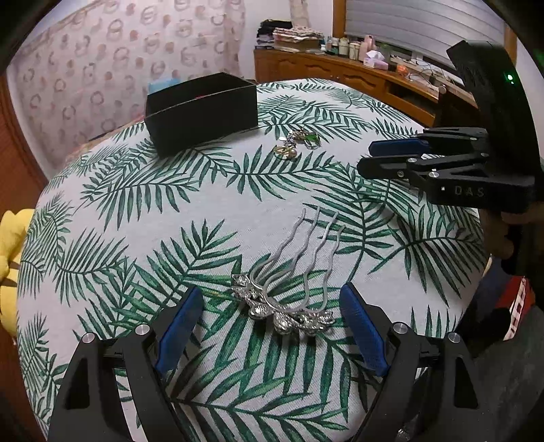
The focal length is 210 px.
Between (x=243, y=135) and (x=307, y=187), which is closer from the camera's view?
(x=307, y=187)

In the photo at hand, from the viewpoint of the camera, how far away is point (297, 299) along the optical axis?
4.71 inches

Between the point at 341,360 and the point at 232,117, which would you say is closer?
the point at 341,360

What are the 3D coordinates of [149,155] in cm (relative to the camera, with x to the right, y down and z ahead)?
(-15.2, -9.4, 21.4)

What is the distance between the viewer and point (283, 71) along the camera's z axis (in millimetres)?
1473

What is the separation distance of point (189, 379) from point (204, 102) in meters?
0.24

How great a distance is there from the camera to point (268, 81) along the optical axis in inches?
67.91

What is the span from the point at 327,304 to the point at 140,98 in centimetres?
219.0

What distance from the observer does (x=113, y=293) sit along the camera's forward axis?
117 mm

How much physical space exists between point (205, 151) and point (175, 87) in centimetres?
15.1

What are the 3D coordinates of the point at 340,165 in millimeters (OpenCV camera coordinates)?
(68, -65, 192)

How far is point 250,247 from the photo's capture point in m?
0.14

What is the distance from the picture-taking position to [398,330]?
0.224ft

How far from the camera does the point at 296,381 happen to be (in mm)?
92

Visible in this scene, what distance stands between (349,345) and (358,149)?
0.657 ft

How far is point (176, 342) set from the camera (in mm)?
75

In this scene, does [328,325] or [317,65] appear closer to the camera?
[328,325]
